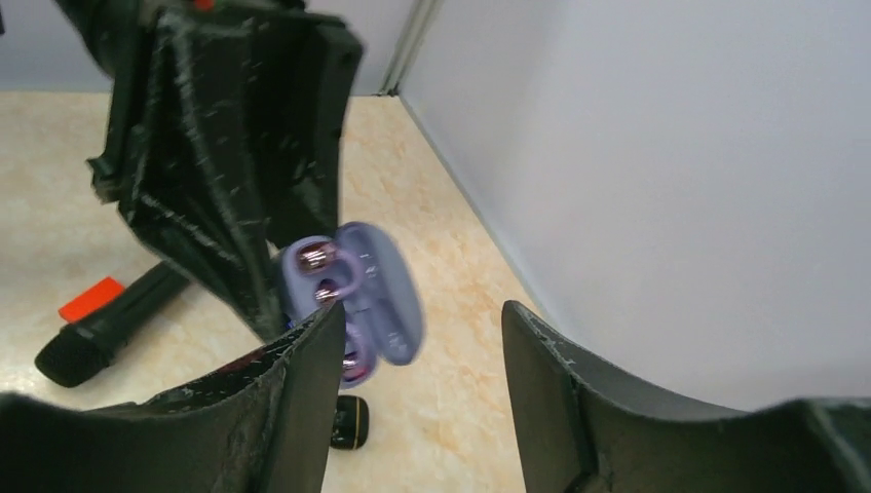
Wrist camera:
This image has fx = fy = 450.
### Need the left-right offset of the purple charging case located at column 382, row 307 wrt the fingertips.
0.017 m to the left

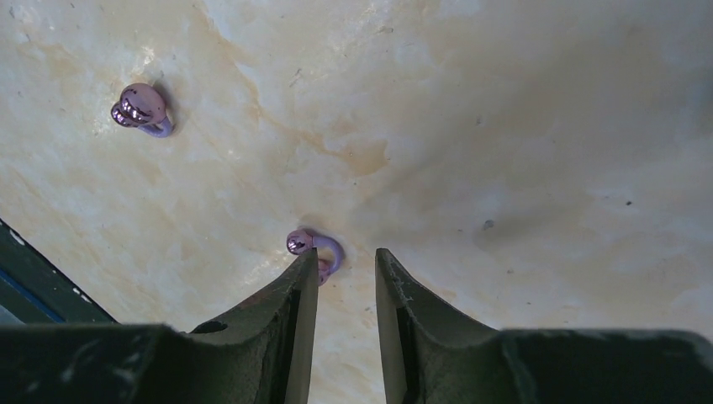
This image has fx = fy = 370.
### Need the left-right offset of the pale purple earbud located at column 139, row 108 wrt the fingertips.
0.093 m to the left

